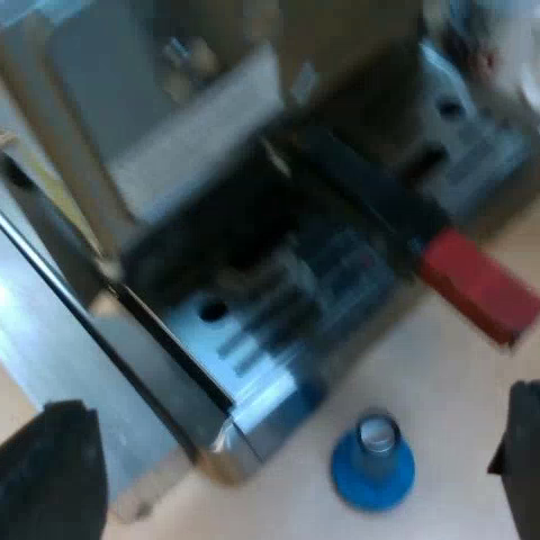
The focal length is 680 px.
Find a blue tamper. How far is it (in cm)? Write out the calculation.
Pixel: (372, 462)
Endpoints: (343, 434), (405, 497)
Span in pixels = √((405 − 343)² + (497 − 434)²) = 88 px
Actual span ≈ 5.2 cm
Distance from the camera = focal length × actual span ÷ span in pixels = 680 × 5.2 ÷ 88 = 40.2 cm
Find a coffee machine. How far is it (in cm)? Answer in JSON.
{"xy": [54, 304], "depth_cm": 43.4}
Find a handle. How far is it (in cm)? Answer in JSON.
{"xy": [403, 225], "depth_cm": 26.9}
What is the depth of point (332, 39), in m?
0.25
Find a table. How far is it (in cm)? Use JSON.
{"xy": [448, 381], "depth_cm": 44.7}
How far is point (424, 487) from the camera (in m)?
0.41
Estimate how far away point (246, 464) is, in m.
0.40
